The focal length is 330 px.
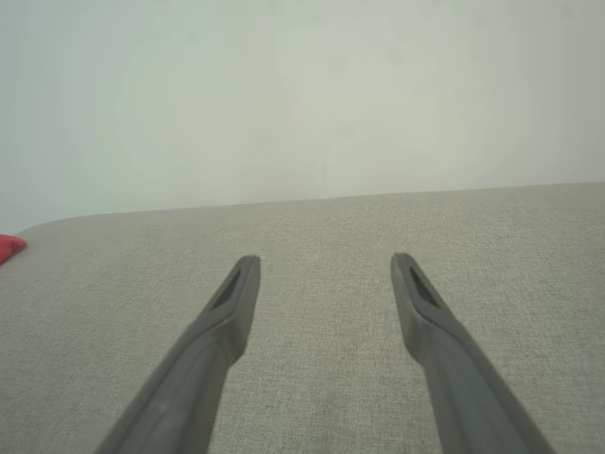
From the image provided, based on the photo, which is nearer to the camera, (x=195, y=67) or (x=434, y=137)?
(x=434, y=137)

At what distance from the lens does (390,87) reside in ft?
1.78

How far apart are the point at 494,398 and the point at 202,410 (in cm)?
5.7

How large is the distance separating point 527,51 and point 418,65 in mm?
160

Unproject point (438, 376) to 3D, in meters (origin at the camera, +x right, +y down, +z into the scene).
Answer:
(0.029, 0.033, 0.066)

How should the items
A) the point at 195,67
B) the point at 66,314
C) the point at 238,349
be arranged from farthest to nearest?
the point at 195,67 > the point at 66,314 > the point at 238,349

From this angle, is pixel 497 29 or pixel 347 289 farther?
pixel 497 29

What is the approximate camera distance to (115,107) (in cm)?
69.0

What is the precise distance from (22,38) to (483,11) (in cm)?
82.8

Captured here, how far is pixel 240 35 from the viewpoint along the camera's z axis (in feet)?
1.88

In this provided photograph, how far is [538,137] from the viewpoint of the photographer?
510 mm

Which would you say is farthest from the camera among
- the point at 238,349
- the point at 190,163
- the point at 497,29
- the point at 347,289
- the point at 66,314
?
the point at 190,163

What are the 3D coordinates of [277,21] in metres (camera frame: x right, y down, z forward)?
(-0.039, -0.326, 0.547)

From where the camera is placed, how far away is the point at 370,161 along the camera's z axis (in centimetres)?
60.2

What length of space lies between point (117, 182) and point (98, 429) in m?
0.66

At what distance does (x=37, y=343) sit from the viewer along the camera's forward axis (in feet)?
0.96

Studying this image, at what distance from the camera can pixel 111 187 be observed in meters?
0.78

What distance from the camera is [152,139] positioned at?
0.70 meters

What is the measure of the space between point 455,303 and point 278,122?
484 millimetres

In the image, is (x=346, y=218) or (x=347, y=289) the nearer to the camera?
(x=347, y=289)

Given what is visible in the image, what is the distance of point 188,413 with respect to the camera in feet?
0.20

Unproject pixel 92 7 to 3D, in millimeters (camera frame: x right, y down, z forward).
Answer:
(-365, -382, 618)

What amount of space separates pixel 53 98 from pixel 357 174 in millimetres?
637
